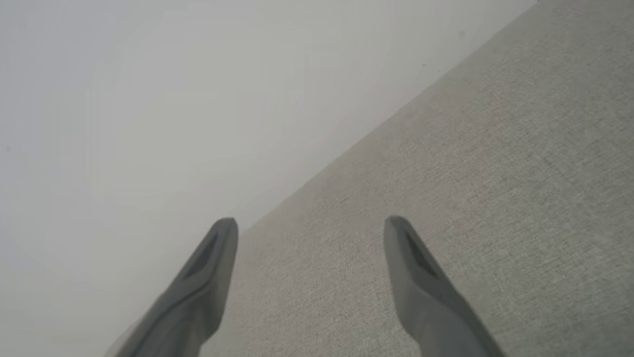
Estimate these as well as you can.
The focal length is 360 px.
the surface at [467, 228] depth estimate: 9.2in
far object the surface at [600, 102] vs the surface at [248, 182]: The surface at [248, 182]
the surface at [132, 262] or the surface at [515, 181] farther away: The surface at [132, 262]
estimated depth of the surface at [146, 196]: 26.4in
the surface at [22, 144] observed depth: 23.7in
